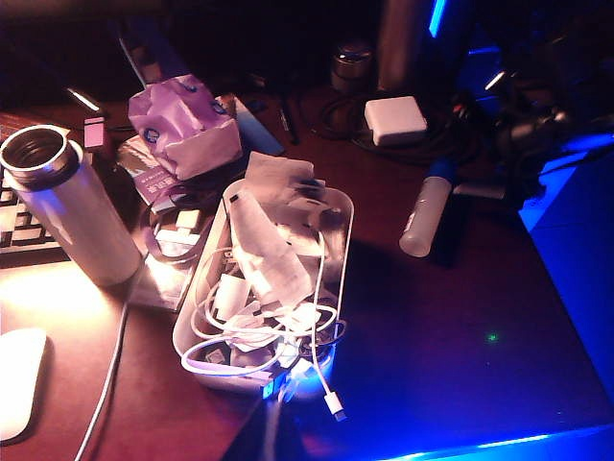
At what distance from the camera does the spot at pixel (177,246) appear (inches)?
21.5

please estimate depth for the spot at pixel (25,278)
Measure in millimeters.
525

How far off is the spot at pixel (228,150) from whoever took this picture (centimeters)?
59.0

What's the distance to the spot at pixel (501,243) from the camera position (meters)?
0.564

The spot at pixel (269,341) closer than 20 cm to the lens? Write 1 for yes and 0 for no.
0

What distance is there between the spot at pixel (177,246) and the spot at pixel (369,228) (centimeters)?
24.7

